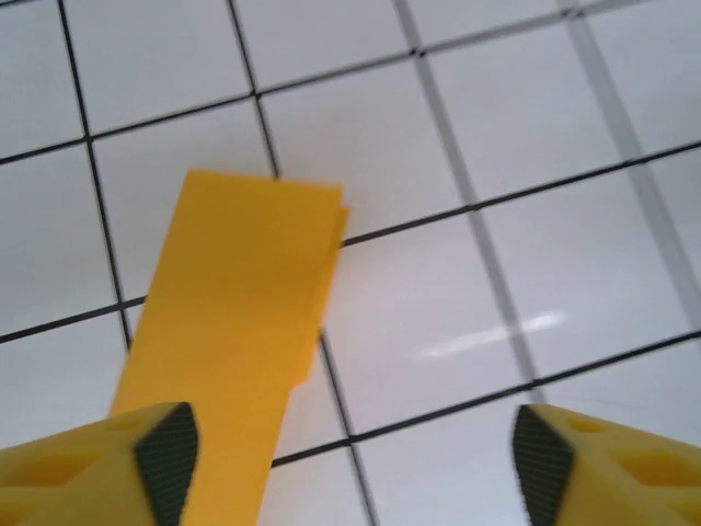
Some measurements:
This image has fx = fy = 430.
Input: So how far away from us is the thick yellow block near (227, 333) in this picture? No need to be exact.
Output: I'd say 22 centimeters.
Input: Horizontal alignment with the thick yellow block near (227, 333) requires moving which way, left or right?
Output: From what I can see, left.
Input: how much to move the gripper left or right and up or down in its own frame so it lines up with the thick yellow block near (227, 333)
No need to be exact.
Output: You'd move 6 centimeters to the left and 6 centimeters down.
